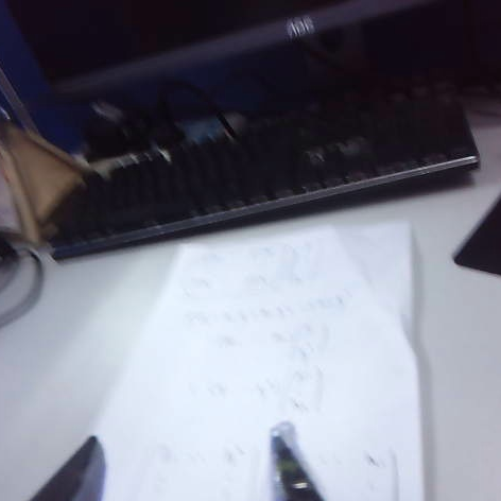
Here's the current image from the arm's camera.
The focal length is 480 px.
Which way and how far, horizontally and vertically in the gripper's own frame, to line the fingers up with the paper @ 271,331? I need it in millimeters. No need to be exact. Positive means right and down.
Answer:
(33, 147)
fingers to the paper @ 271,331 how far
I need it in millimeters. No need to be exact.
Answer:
253
